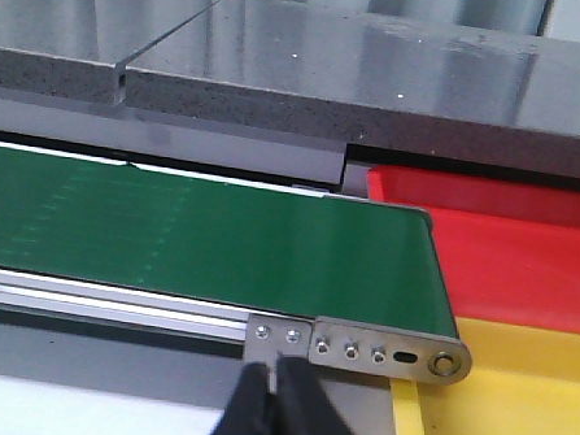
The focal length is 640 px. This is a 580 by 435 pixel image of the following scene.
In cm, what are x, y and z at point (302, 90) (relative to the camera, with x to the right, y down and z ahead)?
(1.2, -12.0, 61.0)

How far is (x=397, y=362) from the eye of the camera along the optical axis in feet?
1.059

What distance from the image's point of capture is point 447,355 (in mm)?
321

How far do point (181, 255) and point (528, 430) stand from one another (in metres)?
0.221

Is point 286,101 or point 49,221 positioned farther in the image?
point 286,101

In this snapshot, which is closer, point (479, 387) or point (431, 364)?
point (431, 364)

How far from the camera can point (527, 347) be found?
0.411m

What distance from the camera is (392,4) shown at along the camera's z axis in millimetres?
1223

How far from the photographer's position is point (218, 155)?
64.6 cm

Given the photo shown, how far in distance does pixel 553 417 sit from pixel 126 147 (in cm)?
46.1

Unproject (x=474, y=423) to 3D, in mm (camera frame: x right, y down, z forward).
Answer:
(104, 117, 365)

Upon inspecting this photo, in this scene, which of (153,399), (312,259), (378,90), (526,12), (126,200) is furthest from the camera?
(526,12)

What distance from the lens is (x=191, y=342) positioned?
1.278ft

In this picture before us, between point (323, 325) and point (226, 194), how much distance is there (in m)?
0.150

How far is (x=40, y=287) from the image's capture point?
32.4cm

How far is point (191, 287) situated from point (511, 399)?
208 mm

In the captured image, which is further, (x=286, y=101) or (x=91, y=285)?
(x=286, y=101)

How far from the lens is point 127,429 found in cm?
33.2

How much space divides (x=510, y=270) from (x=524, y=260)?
0.094 ft

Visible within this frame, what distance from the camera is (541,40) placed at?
108.8cm

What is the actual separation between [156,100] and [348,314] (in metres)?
0.360

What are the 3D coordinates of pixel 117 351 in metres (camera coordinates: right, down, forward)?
(-0.105, 0.081, 0.383)

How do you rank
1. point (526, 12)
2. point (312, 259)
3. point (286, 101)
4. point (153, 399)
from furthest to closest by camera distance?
1. point (526, 12)
2. point (286, 101)
3. point (312, 259)
4. point (153, 399)
